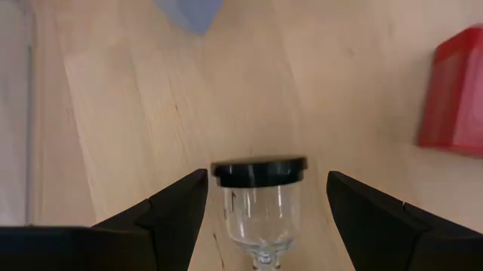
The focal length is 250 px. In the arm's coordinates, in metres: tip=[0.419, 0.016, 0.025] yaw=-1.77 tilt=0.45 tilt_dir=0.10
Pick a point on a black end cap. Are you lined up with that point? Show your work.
Black end cap: pixel (259, 172)
Spot straight below the gripper: (266, 180)
Gap right in the picture: about -0.002 m
Gap up in the picture: about 0.004 m
Picture right, in the arm's axes = (cos(yaw), sin(yaw)) = (cos(-1.77), sin(-1.77)) = (-0.198, -0.980)
Picture up, in the arm's axes = (-sin(yaw), cos(yaw)) = (0.980, -0.198)
Move = gap right * picture right + gap up * picture up = -0.002 * (-0.198, -0.980) + 0.004 * (0.980, -0.198) = (0.004, 0.001) m
Goal = tip + move = (0.419, 0.016) + (0.004, 0.001) = (0.423, 0.017) m
Length of the move = sqrt(0.004^2 + 0.001^2) = 0.004 m
Lined up (within 0.02 m)? 0.004 < 0.02, so yes
